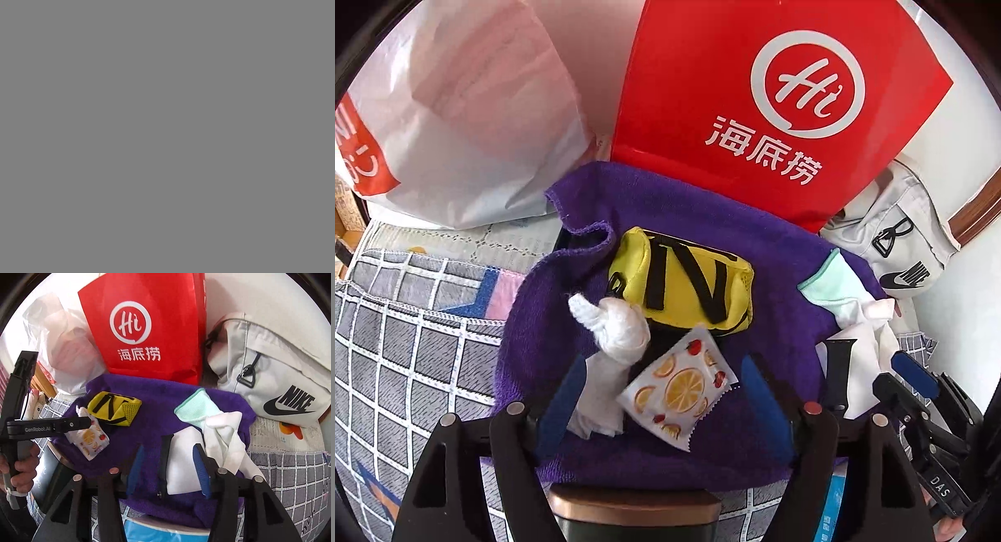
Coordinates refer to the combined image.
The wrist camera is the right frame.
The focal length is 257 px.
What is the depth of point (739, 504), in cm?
13.5
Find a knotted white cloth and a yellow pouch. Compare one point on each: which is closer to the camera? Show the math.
Knotted white cloth: at (618, 330), depth ≈ 12.7 cm
Yellow pouch: at (684, 287), depth ≈ 16.6 cm
Depths: 12.7 < 16.6
Closer: knotted white cloth
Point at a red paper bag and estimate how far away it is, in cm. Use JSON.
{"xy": [752, 104], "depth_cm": 12.8}
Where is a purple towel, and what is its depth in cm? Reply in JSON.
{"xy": [567, 317], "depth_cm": 13.7}
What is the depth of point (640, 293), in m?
0.144
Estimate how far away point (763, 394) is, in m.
0.086
